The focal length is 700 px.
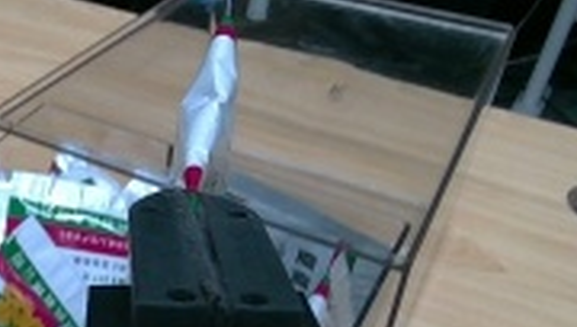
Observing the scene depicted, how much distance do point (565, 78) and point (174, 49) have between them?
6.305 feet

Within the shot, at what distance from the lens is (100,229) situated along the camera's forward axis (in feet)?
0.699

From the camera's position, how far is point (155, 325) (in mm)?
79

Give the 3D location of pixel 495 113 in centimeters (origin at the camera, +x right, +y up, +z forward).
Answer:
(13.5, 3.2, 52.0)

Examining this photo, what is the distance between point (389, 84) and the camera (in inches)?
14.95

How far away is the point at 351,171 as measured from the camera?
1.352ft

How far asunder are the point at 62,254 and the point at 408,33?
22.6 cm

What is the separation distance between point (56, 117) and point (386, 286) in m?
0.133

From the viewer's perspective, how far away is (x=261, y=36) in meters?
0.391

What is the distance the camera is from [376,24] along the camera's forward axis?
0.367 metres

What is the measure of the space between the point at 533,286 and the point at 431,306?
2.26 inches

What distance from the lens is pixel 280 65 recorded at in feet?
1.298

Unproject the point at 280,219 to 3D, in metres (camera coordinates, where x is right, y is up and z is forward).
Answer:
(-0.003, -0.018, 0.225)

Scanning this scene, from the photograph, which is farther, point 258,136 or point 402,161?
point 258,136

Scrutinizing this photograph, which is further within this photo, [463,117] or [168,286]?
[463,117]

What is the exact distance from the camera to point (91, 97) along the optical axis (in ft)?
0.996

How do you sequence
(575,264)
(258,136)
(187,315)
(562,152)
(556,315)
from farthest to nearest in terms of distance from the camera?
(562,152), (258,136), (575,264), (556,315), (187,315)

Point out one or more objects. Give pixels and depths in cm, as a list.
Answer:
- box (418, 20): 36.1 cm
